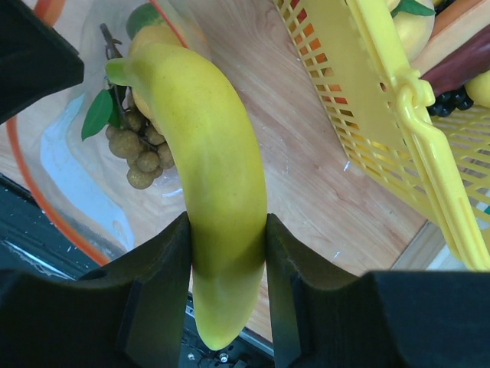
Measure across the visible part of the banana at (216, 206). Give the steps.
True span: about 13.2 cm
Edge pixels: (158, 42), (253, 308)
Span in pixels = sqrt((253 - 158)^2 + (308 - 42)^2) = 282 px
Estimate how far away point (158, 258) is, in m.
0.088
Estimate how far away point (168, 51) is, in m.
0.124
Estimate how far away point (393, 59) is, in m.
0.167
